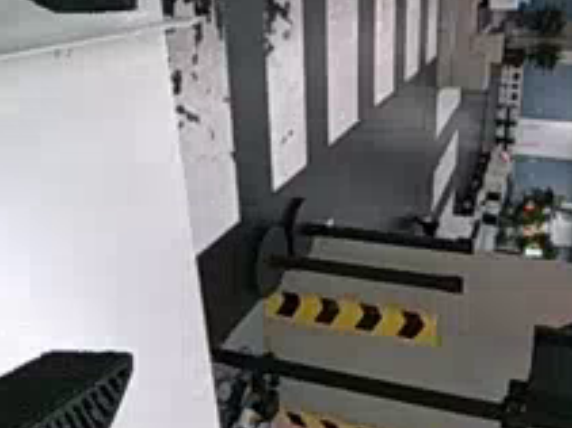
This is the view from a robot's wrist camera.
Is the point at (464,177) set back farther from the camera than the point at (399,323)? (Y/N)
Y
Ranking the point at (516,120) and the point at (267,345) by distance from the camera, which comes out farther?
point at (516,120)
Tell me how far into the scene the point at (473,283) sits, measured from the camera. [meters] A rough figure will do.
2.9
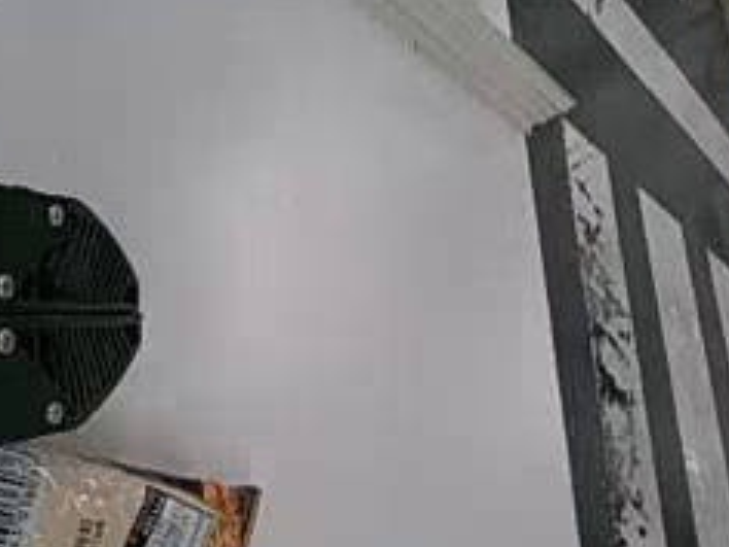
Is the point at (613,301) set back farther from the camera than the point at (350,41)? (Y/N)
Y
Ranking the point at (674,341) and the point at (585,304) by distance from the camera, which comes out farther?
point at (674,341)
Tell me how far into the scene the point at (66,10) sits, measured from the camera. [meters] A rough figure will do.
0.3
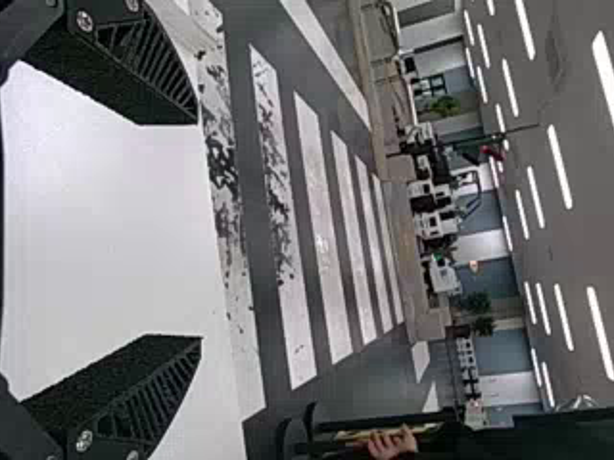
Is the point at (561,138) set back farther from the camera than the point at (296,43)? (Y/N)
Y
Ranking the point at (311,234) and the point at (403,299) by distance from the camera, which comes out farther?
point at (403,299)
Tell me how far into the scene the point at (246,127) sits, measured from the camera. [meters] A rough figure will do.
2.6
